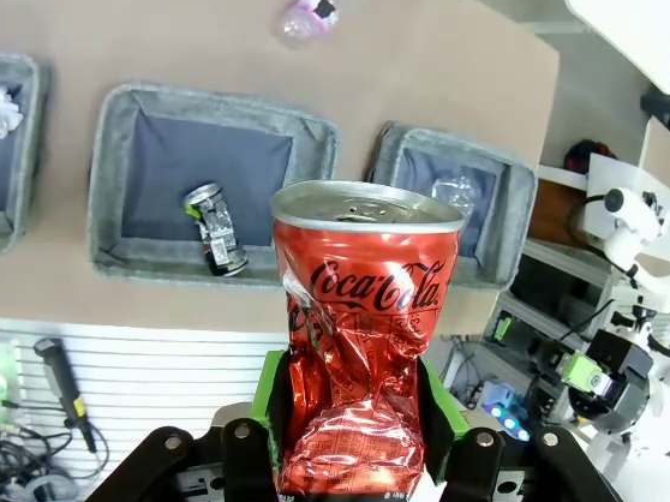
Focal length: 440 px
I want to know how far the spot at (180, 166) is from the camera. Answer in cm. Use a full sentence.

The depth of the spot at (180, 166) is 52.4 cm.

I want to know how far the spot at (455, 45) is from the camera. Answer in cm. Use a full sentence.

The depth of the spot at (455, 45) is 62.9 cm.

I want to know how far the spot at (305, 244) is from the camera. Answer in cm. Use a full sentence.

The depth of the spot at (305, 244) is 11.1 cm.

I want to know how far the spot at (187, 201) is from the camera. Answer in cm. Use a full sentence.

The depth of the spot at (187, 201) is 51.1 cm.

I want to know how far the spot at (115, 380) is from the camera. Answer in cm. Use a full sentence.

The depth of the spot at (115, 380) is 71.7 cm.

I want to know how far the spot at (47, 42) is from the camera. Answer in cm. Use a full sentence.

The depth of the spot at (47, 42) is 40.5 cm.

